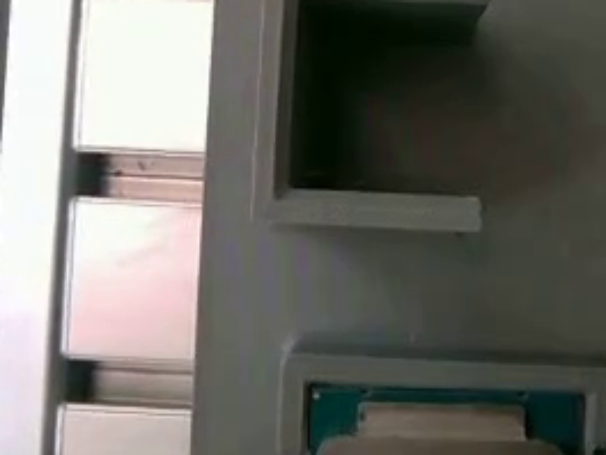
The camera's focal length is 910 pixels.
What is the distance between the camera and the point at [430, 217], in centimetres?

13.0 cm

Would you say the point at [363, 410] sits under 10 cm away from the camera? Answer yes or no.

no

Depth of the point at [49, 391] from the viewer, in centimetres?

18.4 cm

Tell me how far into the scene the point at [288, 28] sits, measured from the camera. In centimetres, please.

13.1 cm

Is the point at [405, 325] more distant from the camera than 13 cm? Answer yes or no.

yes

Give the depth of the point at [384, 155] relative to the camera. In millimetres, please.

169 mm

